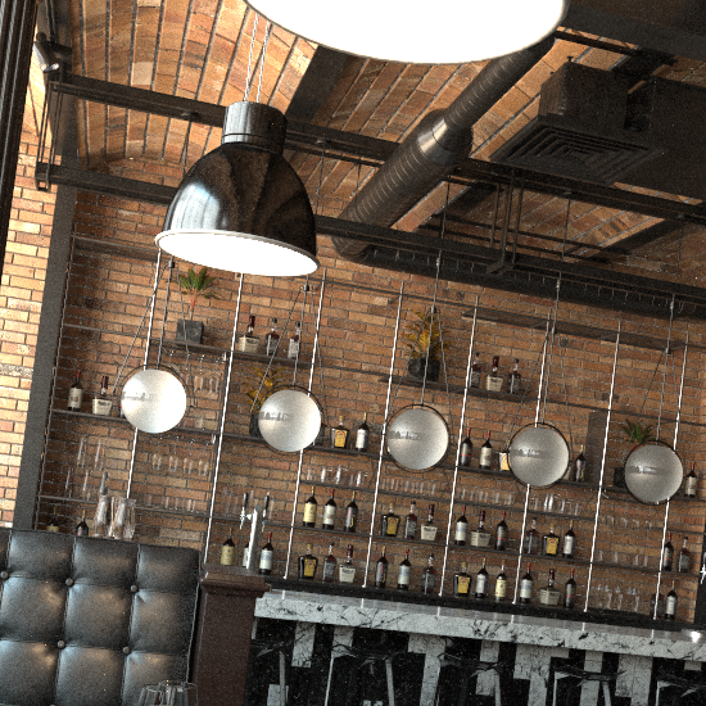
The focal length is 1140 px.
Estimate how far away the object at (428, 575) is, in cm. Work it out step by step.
Edge pixels: (432, 556), (427, 594)
Actual span ≈ 27.9 cm
Apparent span = √((432 − 427)² + (594 − 556)²) = 38 px
Distance from the camera = focal length × actual span ÷ apparent span = 1140 × 27.9 ÷ 38 = 837.0 cm
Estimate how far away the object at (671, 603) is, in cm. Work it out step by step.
Edge pixels: (671, 587), (669, 620)
Actual span ≈ 25.4 cm
Apparent span = √((671 − 669)² + (620 − 587)²) = 33 px
Distance from the camera = focal length × actual span ÷ apparent span = 1140 × 25.4 ÷ 33 = 877.5 cm
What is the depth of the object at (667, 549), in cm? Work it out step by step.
Edge pixels: (670, 532), (667, 571)
Actual span ≈ 30.7 cm
Apparent span = √((670 − 667)² + (571 − 532)²) = 39 px
Distance from the camera = focal length × actual span ÷ apparent span = 1140 × 30.7 ÷ 39 = 897.4 cm
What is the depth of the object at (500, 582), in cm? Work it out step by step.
Edge pixels: (502, 566), (499, 602)
Actual span ≈ 26.3 cm
Apparent span = √((502 − 499)² + (602 − 566)²) = 36 px
Distance from the camera = focal length × actual span ÷ apparent span = 1140 × 26.3 ÷ 36 = 832.8 cm
